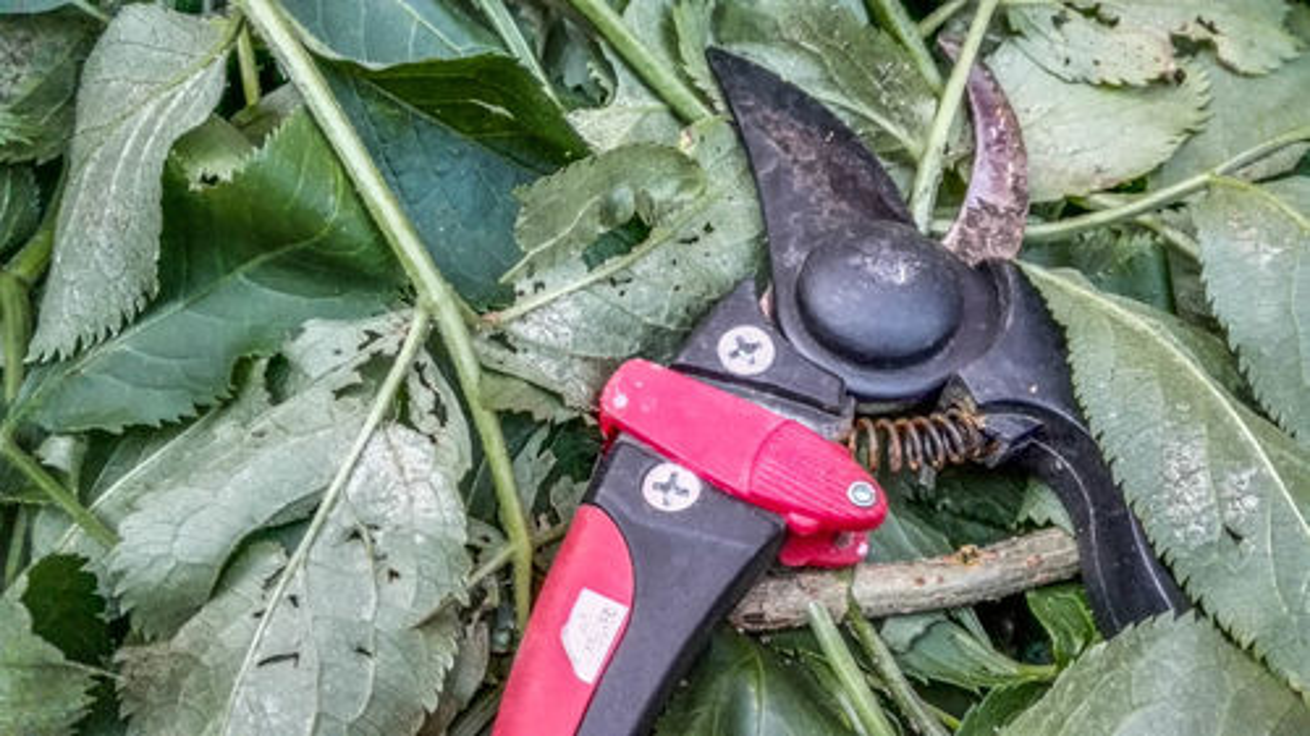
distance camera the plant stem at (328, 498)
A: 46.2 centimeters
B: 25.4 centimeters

A

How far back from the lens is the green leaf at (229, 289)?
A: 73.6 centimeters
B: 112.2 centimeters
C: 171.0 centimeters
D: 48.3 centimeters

D

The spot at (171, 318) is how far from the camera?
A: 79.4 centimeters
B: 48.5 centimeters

B

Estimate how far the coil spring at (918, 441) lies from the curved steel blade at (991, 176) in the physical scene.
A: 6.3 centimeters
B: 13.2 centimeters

A

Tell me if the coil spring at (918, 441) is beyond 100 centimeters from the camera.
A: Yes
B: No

B

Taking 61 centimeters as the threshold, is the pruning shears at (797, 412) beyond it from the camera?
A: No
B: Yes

A

